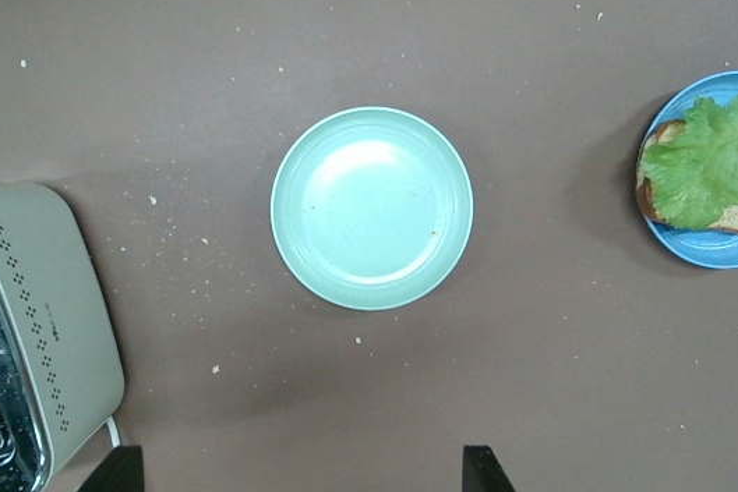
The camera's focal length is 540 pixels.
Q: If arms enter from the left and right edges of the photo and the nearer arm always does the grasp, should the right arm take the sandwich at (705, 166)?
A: Yes.
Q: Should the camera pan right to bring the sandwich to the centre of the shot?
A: Yes.
